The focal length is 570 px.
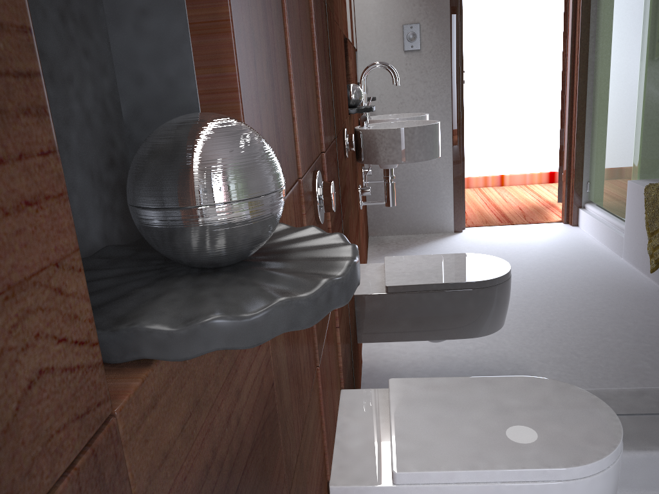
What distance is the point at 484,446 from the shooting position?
1.03 m

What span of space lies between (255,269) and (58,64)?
23cm

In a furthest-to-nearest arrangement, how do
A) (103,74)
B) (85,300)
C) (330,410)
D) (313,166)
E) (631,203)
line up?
(631,203) > (330,410) > (313,166) > (103,74) > (85,300)

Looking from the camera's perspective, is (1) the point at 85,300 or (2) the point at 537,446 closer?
(1) the point at 85,300

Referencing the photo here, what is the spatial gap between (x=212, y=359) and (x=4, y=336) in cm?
22

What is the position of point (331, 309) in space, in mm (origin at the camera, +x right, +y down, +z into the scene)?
(1, 37, 339)

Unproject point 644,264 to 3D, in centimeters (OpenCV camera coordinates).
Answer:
(81, 4, 148)

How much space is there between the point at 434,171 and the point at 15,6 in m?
1.31

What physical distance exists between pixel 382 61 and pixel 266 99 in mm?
822

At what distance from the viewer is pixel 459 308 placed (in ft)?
5.09

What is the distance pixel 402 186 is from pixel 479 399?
56cm

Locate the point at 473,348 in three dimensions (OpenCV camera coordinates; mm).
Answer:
(398, 281, 1581)

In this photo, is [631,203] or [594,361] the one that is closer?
[631,203]

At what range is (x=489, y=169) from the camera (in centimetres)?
144

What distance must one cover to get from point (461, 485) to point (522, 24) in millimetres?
1024

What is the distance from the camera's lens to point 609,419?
3.54 ft

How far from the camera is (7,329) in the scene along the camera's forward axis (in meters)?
0.19

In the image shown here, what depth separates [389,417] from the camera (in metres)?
1.19

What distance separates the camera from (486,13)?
52.7 inches

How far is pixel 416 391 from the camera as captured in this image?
1231mm

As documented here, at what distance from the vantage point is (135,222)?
1.18 feet

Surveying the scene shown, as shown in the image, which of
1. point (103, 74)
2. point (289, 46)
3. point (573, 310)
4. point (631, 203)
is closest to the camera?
point (103, 74)

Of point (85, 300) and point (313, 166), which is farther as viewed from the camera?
point (313, 166)
